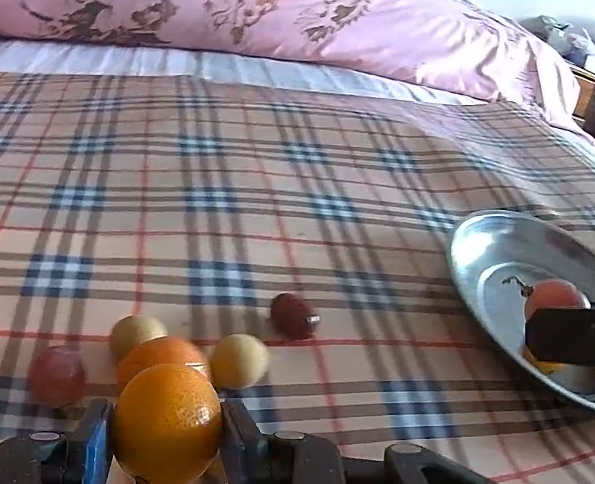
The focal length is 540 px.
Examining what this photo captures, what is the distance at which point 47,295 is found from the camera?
285 mm

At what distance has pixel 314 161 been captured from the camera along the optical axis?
50.2 cm

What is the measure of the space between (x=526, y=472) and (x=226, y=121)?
16.50 inches

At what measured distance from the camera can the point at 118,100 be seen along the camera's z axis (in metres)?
0.550

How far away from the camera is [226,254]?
35.3 centimetres

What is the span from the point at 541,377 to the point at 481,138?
1.454 feet

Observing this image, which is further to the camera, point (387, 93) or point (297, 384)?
point (387, 93)

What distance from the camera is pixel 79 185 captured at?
39.9cm

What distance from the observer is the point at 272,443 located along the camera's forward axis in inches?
4.20

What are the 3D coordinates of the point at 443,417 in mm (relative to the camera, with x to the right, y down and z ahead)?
(83, 92, 276)

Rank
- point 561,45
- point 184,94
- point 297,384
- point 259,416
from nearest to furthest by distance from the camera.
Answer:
1. point 259,416
2. point 297,384
3. point 184,94
4. point 561,45

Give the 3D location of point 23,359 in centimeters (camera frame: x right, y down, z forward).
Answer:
(-13.9, 6.0, 24.5)

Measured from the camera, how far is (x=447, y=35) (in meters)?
0.999

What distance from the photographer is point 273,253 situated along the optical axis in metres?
0.366

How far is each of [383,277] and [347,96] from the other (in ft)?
1.251

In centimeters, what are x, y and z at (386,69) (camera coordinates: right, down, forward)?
(16.7, -30.2, 91.9)

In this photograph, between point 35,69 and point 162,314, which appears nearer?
point 162,314

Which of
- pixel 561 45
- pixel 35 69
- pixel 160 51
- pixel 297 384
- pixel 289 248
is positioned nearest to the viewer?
pixel 297 384

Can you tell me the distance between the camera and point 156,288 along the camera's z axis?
1.023 ft

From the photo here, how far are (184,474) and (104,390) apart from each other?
0.133m

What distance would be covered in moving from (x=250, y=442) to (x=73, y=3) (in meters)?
0.805

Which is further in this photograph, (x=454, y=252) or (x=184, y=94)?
(x=184, y=94)

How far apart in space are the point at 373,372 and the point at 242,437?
0.624ft
